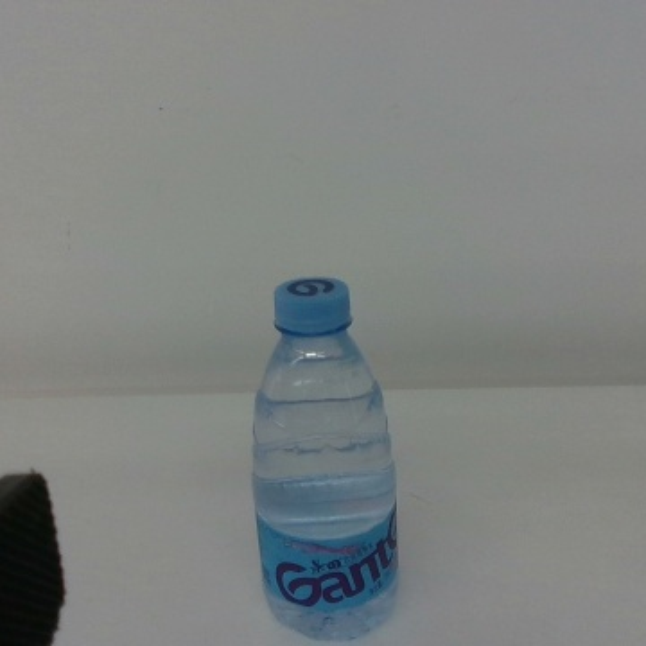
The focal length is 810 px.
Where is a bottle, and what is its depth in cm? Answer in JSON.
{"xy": [323, 463], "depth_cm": 33.5}
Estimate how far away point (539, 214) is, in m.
0.611
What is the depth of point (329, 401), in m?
0.326
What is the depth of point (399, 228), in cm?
61.8
